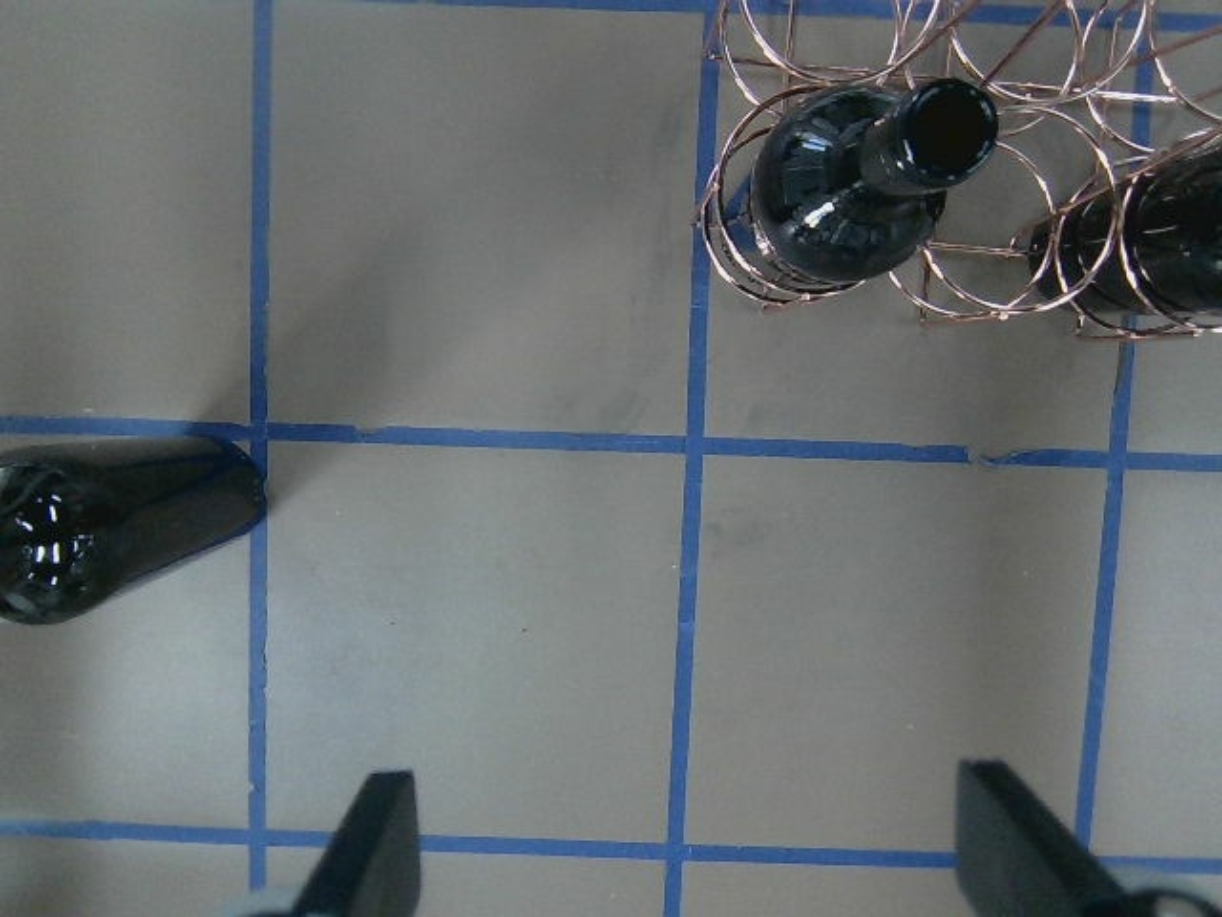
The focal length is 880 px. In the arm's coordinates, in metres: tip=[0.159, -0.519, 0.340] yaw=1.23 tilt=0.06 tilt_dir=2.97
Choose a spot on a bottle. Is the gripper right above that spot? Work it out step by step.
Bottle: at (854, 170)
Going straight down, the gripper lands at: (645, 541)
Offset right in the image ≈ 0.066 m
Offset up in the image ≈ 0.149 m
Image right, in the arm's axes = (cos(yaw), sin(yaw)) = (cos(1.23), sin(1.23)) = (0.334, 0.942)
Image up, in the arm's axes = (-sin(yaw), cos(yaw)) = (-0.942, 0.334)
Move = offset right × image right + offset up × image up = 0.066 × (0.334, 0.942) + 0.149 × (-0.942, 0.334) = (-0.118, 0.112) m
Target = tip + move = (0.159, -0.519) + (-0.118, 0.112) = (0.041, -0.407) m
Length of the move = √((-0.118)² + 0.112²) = 0.163 m
Lined up (within 0.02 m)? 0.163 ≥ 0.02, so no
